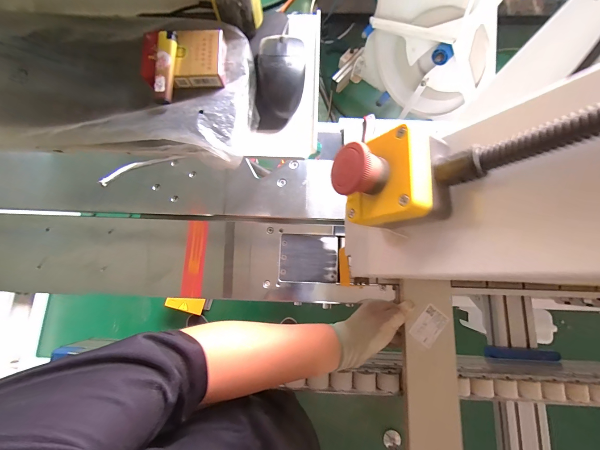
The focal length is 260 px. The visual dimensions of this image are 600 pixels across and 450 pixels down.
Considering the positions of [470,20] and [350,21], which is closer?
[470,20]

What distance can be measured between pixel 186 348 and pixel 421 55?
53.56 inches

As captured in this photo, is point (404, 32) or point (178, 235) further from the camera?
point (404, 32)

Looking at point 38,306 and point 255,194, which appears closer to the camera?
point 255,194

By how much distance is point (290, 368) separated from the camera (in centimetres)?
34.4

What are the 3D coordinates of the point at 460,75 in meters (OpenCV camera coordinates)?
(0.651, -0.609, 1.076)

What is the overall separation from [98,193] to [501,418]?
2.916 feet

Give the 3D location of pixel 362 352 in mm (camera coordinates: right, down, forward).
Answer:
(87, 179, 371)

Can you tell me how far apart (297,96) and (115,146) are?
224 mm

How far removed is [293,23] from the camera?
36.9 centimetres

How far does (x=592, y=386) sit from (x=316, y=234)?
50.9cm

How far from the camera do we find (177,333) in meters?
0.298

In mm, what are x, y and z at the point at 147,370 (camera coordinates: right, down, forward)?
(-144, 137, 249)

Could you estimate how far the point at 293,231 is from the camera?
47.1cm

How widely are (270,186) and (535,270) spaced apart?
1.228 feet

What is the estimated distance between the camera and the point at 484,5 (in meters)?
0.872

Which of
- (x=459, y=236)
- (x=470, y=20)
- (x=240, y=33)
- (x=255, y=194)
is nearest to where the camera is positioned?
(x=459, y=236)

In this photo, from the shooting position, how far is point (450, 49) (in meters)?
1.027

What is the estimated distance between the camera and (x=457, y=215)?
200 millimetres

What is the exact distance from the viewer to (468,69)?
41.03 inches

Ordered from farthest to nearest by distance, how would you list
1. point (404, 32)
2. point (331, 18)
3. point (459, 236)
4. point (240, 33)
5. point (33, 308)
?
1. point (331, 18)
2. point (33, 308)
3. point (404, 32)
4. point (240, 33)
5. point (459, 236)

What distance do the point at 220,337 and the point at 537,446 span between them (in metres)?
0.660

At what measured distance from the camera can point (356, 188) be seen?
18.8 centimetres
